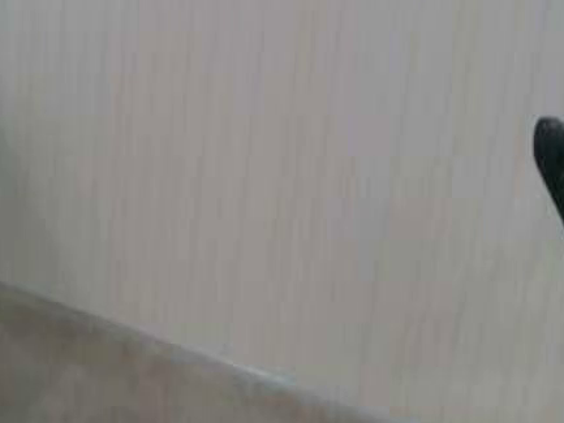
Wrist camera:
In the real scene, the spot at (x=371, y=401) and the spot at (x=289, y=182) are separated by 25.3 cm, point to point.
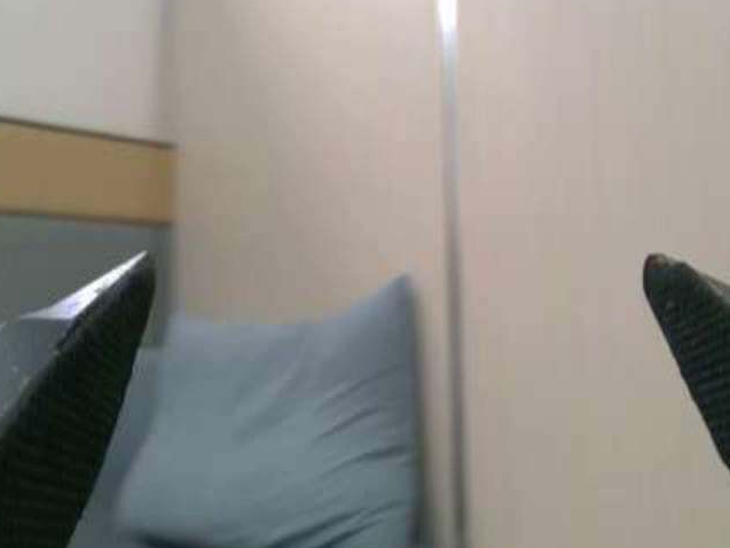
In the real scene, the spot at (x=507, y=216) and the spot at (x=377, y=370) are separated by 31.8 cm, point to point.
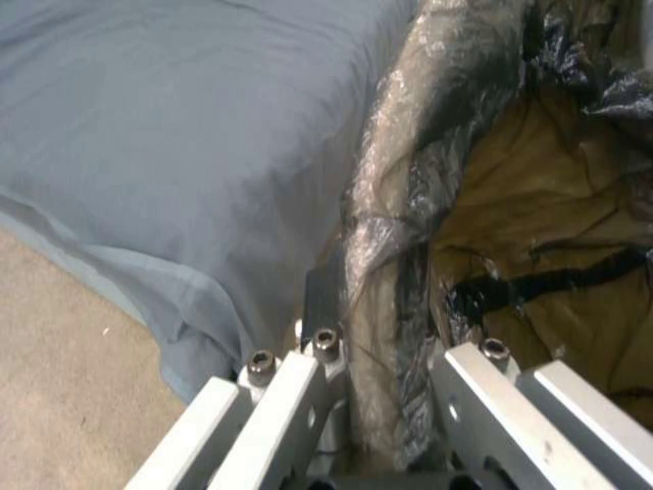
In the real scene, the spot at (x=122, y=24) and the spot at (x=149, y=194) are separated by 36.6 cm, point to point.
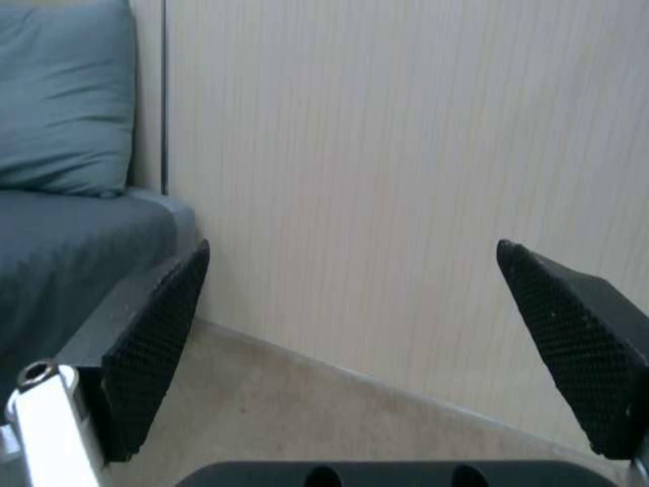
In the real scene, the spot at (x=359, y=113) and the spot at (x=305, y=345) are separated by 49.8 cm, point to point.
